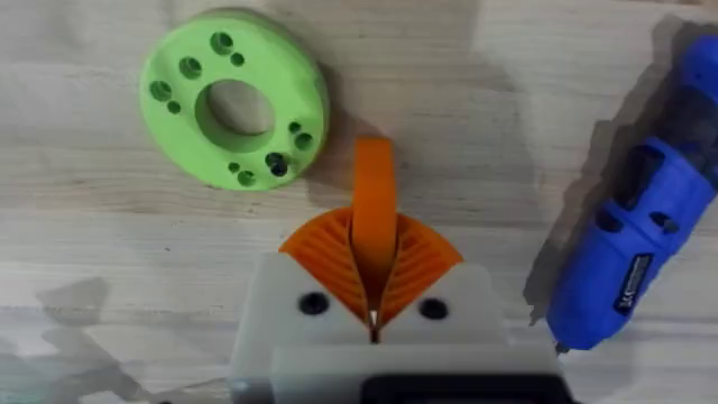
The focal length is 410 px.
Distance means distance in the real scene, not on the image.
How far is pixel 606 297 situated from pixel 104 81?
300 mm

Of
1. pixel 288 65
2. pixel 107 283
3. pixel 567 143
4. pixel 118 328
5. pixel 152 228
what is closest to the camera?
pixel 288 65

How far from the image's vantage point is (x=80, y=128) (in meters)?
0.220

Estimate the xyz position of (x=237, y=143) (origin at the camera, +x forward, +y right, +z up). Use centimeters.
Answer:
(21.3, -6.6, 2.7)

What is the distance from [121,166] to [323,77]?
130 mm

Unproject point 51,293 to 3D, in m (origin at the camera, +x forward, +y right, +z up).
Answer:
(0.292, -0.223, -0.070)

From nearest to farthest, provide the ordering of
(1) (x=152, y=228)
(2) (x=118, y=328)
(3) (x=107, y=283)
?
(1) (x=152, y=228) < (3) (x=107, y=283) < (2) (x=118, y=328)

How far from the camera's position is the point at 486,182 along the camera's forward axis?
0.245 metres

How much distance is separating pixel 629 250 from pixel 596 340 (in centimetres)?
7.5

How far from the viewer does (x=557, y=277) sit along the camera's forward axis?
294 mm

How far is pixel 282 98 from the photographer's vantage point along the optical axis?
0.191 meters

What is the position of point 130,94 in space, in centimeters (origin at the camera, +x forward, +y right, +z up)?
(21.0, -11.9, 5.2)

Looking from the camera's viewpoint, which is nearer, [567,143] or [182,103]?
[182,103]

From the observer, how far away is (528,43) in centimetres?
19.9

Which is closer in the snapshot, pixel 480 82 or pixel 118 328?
pixel 480 82

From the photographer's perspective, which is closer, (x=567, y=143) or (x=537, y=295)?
(x=567, y=143)

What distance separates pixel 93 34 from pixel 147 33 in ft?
0.083

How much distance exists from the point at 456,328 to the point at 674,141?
156 millimetres

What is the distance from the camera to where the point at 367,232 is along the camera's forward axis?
0.184 metres

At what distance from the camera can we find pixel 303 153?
0.207 m

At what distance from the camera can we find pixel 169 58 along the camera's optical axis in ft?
0.589

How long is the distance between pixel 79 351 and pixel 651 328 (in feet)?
1.514

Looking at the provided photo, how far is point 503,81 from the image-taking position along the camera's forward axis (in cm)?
21.0
